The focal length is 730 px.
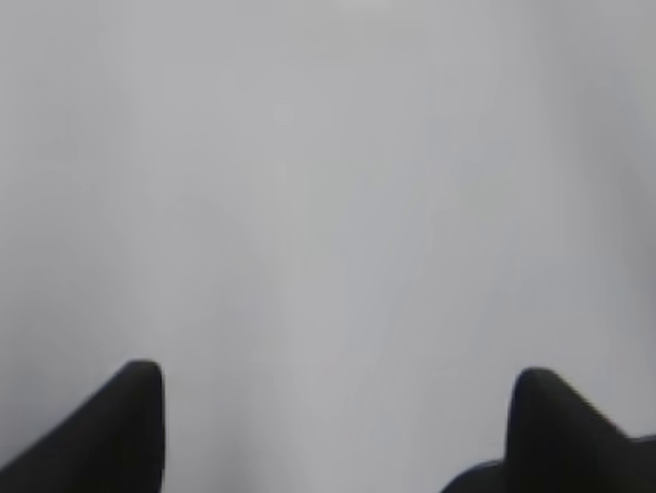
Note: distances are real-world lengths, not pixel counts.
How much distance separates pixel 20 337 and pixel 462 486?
22.3cm

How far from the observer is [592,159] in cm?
46.1

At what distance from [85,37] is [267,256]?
0.623ft

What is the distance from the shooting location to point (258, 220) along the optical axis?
0.408m

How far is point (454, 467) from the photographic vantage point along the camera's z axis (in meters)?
0.357

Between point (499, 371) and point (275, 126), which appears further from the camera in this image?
point (275, 126)

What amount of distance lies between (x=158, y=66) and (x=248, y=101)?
2.42 inches

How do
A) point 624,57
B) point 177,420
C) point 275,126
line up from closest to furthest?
point 177,420, point 275,126, point 624,57

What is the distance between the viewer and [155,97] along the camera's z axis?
0.440 meters

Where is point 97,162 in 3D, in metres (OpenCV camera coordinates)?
(-0.130, -0.047, 0.412)

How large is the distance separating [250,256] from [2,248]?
0.416 ft

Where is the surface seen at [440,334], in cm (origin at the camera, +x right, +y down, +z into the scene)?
(5.9, 4.7, 38.9)

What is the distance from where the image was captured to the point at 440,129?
45.7 centimetres

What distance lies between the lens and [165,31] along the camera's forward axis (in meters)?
0.466

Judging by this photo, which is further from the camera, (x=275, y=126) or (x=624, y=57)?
(x=624, y=57)

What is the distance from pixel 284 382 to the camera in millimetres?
365

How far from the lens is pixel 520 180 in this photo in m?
0.446

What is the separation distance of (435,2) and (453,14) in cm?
1.6

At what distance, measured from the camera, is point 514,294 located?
16.01 inches

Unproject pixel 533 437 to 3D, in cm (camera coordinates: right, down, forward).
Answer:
(3.0, 2.8, 10.9)

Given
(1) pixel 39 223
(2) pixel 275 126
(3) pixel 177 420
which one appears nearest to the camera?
(3) pixel 177 420

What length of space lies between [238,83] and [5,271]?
175 millimetres
